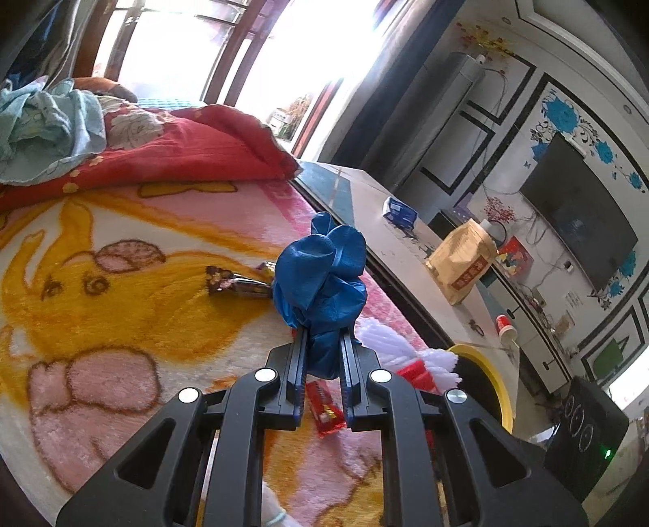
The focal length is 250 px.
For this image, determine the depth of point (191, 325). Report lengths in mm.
194 millimeters

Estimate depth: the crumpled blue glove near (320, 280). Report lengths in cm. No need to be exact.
11 centimeters

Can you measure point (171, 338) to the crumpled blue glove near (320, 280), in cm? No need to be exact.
15 centimeters

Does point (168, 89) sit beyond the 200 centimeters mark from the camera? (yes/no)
No

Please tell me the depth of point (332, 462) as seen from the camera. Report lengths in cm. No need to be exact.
16 centimeters

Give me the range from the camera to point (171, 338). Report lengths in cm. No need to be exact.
17 centimeters

